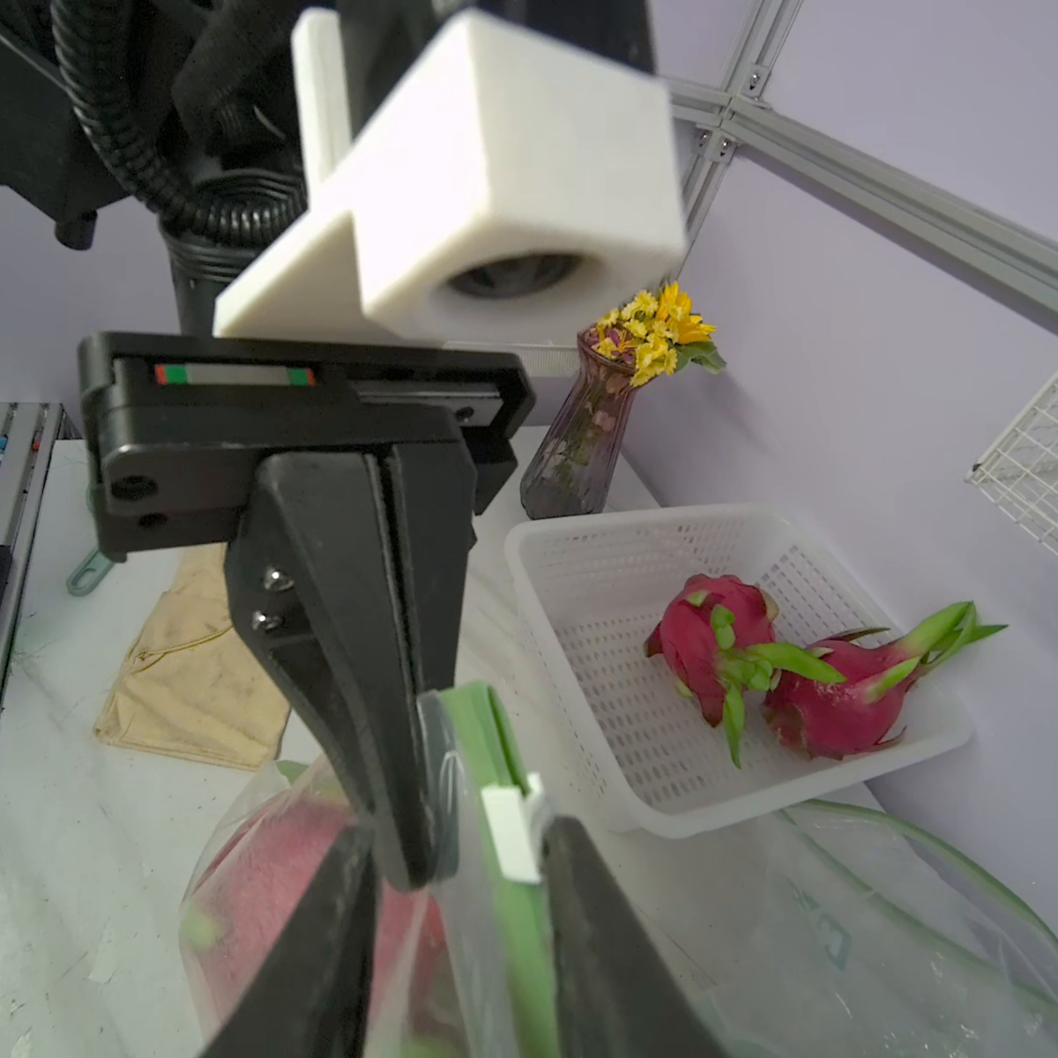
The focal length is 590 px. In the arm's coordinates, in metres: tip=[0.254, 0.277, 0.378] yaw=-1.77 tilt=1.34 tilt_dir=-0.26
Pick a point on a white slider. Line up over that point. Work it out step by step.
White slider: pixel (509, 829)
Where the gripper would land: (457, 856)
Gap right in the picture: about 0.007 m
Gap up in the picture: about 0.001 m
Picture right, in the arm's axes = (cos(yaw), sin(yaw)) = (cos(-1.77), sin(-1.77)) = (-0.198, -0.980)
Picture up, in the arm's axes = (-sin(yaw), cos(yaw)) = (0.980, -0.198)
Move = gap right * picture right + gap up * picture up = 0.007 * (-0.198, -0.980) + 0.001 * (0.980, -0.198) = (0.000, -0.007) m
New position = tip + move = (0.254, 0.277) + (0.000, -0.007) = (0.254, 0.270) m
Length of the move = sqrt(0.000^2 + (-0.007)^2) = 0.007 m
Lined up to begin with (within 0.02 m)? 0.007 < 0.02, so yes
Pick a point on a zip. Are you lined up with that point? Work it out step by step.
Zip: pixel (484, 732)
Where the gripper would land: (457, 856)
Gap right in the picture: about 0.003 m
Gap up in the picture: about 0.016 m
Picture right, in the arm's axes = (cos(yaw), sin(yaw)) = (cos(-1.77), sin(-1.77)) = (-0.198, -0.980)
Picture up, in the arm's axes = (-sin(yaw), cos(yaw)) = (0.980, -0.198)
Move = gap right * picture right + gap up * picture up = 0.003 * (-0.198, -0.980) + 0.016 * (0.980, -0.198) = (0.015, -0.006) m
New position = tip + move = (0.254, 0.277) + (0.015, -0.006) = (0.269, 0.271) m
Length of the move = sqrt(0.015^2 + (-0.006)^2) = 0.016 m
Lined up (within 0.02 m)? 0.016 < 0.02, so yes
